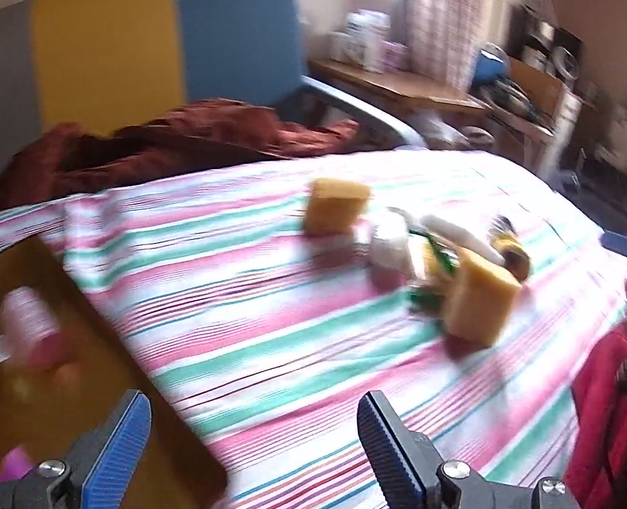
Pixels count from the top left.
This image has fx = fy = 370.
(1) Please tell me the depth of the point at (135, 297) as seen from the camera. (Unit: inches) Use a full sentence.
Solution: Seen from the camera, the point at (135, 297) lies at a depth of 11.4 in.
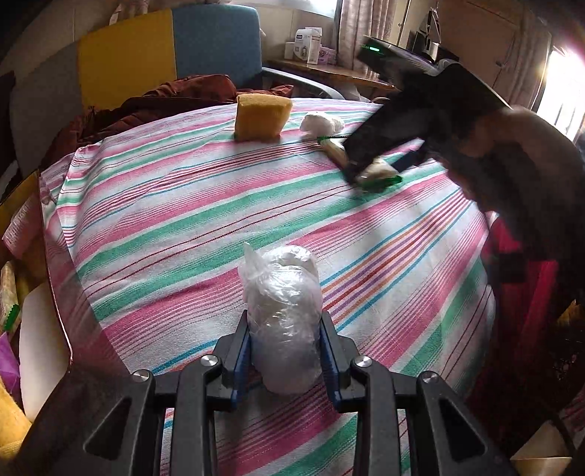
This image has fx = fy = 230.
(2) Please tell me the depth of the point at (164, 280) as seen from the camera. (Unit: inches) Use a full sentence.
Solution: Seen from the camera, the point at (164, 280) lies at a depth of 5.2 in.
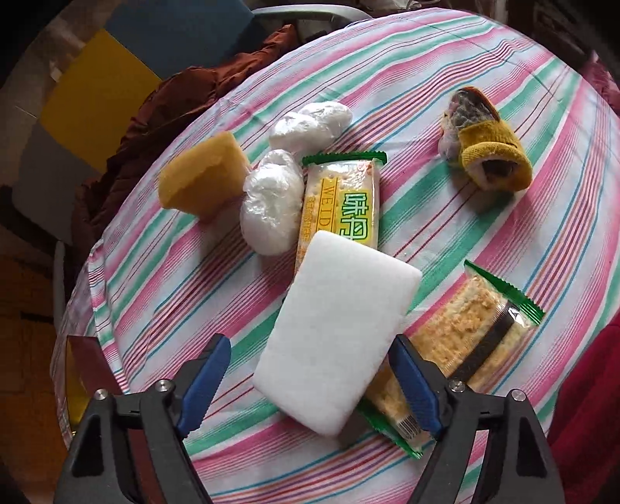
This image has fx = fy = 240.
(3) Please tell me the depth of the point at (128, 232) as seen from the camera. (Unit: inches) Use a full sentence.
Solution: Seen from the camera, the point at (128, 232) lies at a depth of 9.9 in.
